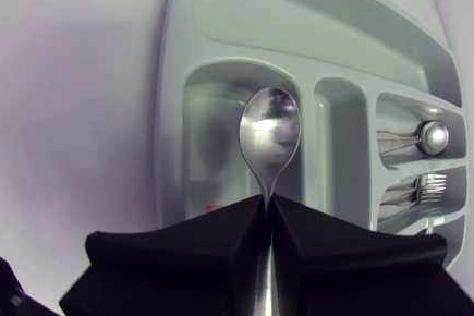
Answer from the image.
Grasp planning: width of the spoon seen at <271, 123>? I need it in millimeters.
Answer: Approximately 24 mm.
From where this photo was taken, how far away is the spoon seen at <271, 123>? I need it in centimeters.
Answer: Roughly 10.7 cm.
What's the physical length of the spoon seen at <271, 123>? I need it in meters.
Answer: I'd guess 0.047 m.
